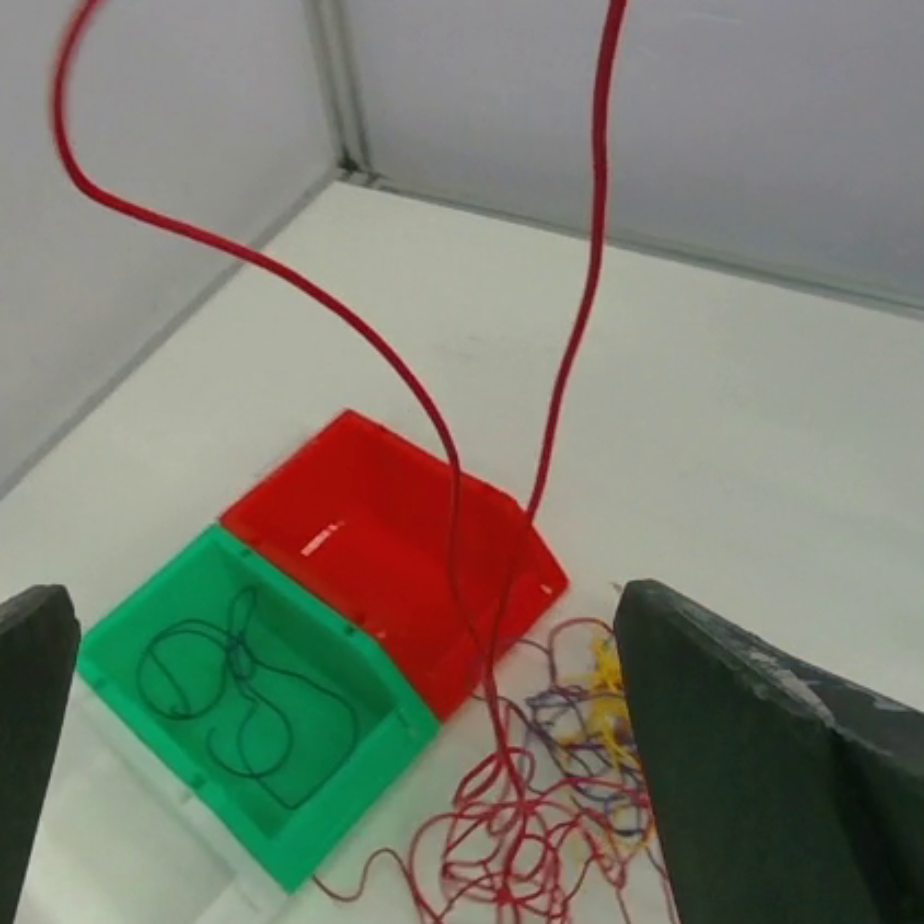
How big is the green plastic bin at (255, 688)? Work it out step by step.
Real size ≈ 18.4 cm
Edges: (151, 579), (369, 807)
Size in pixels = sqrt((369 - 151)^2 + (807 - 579)^2) = 315 px
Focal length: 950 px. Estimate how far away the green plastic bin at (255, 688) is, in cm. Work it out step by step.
Distance from the camera = focal length * real size / size in pixels = 950 * 18.4 / 315 = 55.5 cm
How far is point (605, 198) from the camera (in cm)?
85.4
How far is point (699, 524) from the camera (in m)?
0.618
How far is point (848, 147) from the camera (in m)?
0.724
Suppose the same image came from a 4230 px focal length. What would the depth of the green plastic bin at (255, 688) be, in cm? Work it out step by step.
Distance from the camera = focal length * real size / size in pixels = 4230 * 18.4 / 315 = 247.1 cm
